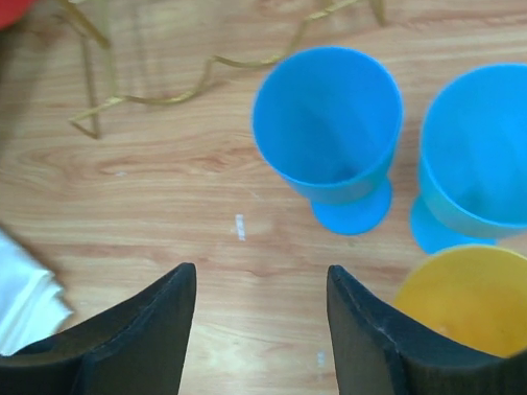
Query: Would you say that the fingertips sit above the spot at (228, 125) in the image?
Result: no
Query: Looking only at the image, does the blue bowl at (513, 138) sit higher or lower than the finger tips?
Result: higher
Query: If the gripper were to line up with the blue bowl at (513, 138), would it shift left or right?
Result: right
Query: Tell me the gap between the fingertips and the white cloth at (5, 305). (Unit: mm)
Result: 390 millimeters
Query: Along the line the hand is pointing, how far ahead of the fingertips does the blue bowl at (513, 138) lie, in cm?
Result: 11.5 centimeters
